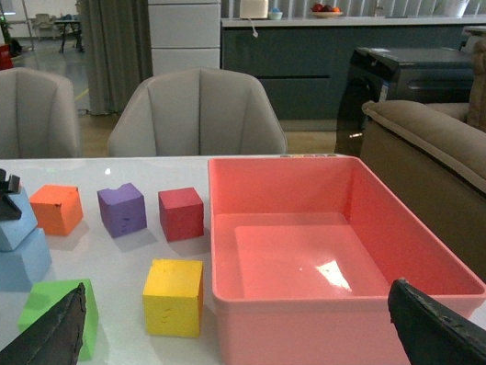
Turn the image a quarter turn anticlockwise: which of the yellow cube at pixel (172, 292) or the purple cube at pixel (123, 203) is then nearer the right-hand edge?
The yellow cube

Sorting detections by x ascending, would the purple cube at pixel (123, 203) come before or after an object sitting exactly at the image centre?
Before

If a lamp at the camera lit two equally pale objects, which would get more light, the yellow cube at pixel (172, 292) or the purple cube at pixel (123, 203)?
The yellow cube

